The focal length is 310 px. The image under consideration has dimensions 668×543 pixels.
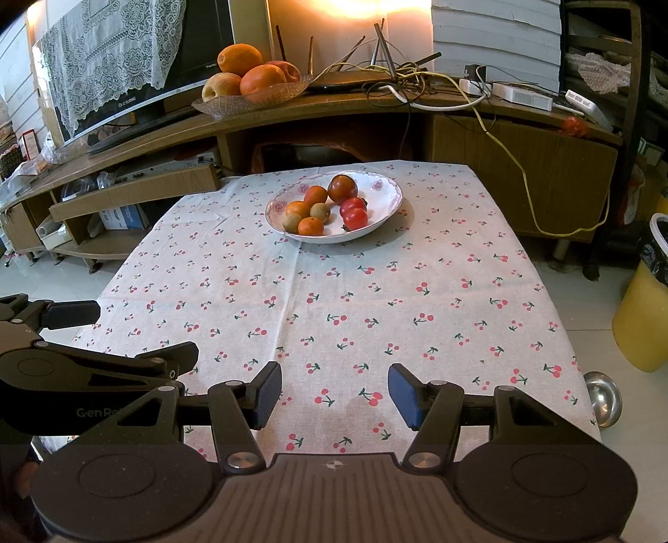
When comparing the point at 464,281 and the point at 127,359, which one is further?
the point at 464,281

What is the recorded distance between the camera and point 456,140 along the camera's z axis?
0.49 m

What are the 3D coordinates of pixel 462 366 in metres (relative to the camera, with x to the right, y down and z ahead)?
(0.103, 0.060, 0.236)

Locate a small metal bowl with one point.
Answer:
[603,399]

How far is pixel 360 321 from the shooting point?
0.28 metres

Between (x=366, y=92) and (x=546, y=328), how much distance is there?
1.709 ft

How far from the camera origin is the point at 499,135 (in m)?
0.46

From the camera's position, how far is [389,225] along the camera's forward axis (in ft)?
1.30

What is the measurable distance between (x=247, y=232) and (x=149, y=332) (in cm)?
19.9

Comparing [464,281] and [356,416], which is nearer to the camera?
[356,416]

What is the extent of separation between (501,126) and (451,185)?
17.5 centimetres

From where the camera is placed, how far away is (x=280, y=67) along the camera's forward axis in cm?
48.0

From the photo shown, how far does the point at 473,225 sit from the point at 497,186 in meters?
0.24

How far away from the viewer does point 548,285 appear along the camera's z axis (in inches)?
25.73

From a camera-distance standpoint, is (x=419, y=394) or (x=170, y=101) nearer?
(x=419, y=394)

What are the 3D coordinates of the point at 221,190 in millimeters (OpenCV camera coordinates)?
(-225, -203, 554)

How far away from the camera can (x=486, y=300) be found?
0.923 feet

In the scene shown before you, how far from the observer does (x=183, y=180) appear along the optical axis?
0.55 metres
